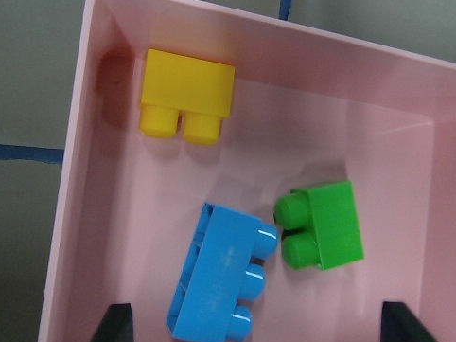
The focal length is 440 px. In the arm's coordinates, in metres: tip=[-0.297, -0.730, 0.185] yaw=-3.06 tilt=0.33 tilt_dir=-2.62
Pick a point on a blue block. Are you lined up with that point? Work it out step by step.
Blue block: at (219, 273)
Where the gripper would land: (171, 235)
Offset right in the image ≈ 0.028 m
Offset up in the image ≈ -0.023 m
Image right, in the arm's axes = (cos(yaw), sin(yaw)) = (cos(-3.06), sin(-3.06)) = (-0.997, -0.082)
Image up, in the arm's axes = (-sin(yaw), cos(yaw)) = (0.082, -0.997)
Move = offset right * image right + offset up * image up = 0.028 * (-0.997, -0.082) + (-0.023) * (0.082, -0.997) = (-0.030, 0.021) m
New position = tip + move = (-0.297, -0.730) + (-0.030, 0.021) = (-0.327, -0.709) m
Distance to move = sqrt((-0.030)^2 + 0.021^2) = 0.037 m
Lined up (within 0.02 m)? 0.037 >= 0.02, so no
